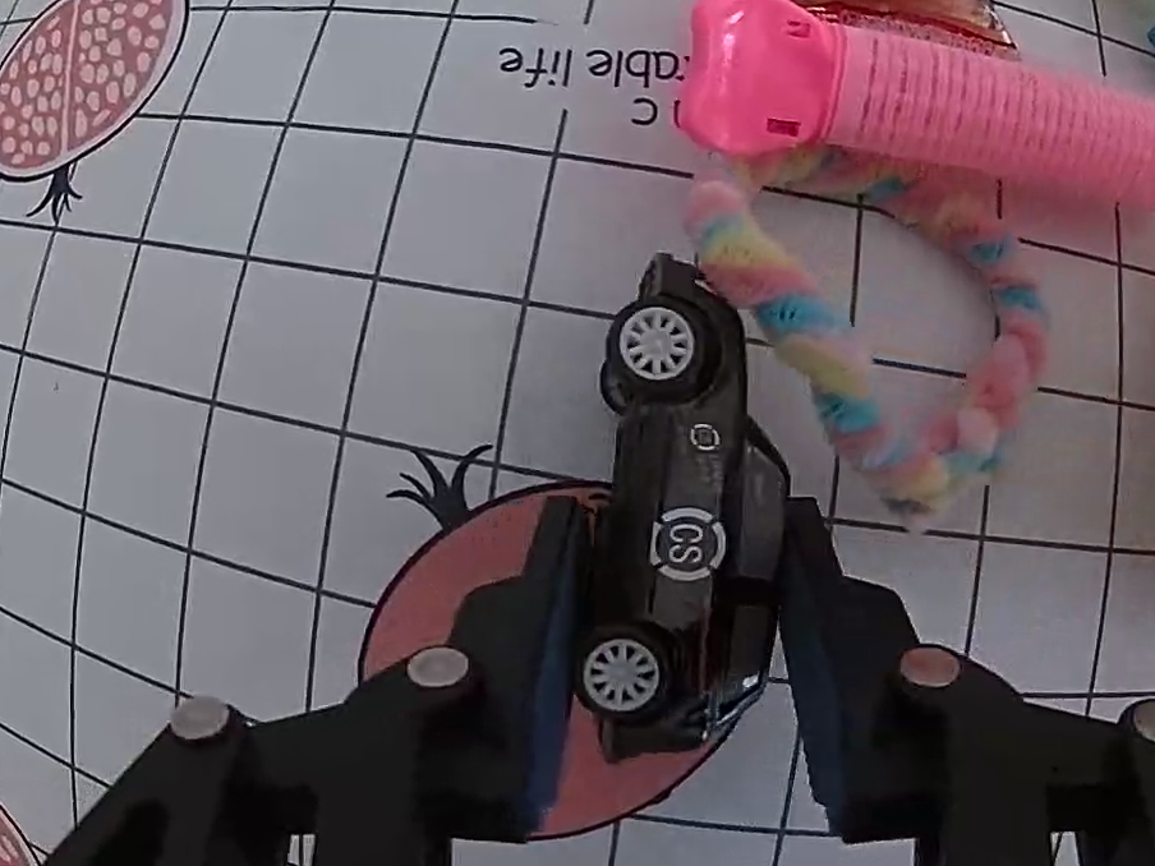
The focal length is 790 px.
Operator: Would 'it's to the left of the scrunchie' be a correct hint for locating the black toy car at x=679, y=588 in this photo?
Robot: yes
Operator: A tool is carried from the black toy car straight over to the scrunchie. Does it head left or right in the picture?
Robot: right
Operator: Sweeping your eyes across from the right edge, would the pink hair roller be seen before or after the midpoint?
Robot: before
